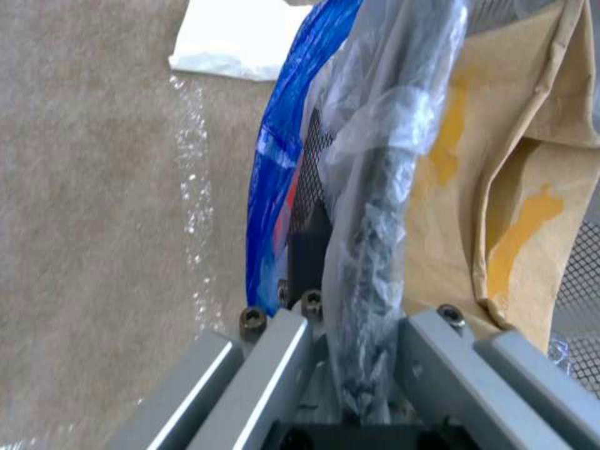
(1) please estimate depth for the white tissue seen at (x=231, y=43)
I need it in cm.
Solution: It's about 45.0 centimetres away.
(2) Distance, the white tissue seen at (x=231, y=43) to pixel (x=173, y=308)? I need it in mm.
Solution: Around 300 millimetres.
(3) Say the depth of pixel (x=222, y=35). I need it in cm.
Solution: 45.3 centimetres.
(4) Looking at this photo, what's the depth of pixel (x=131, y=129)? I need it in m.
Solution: It's roughly 0.422 metres from the lens.
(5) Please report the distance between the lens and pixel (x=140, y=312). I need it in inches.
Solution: 16.1 inches, roughly.
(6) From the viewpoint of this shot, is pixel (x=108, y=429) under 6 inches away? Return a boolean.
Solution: False
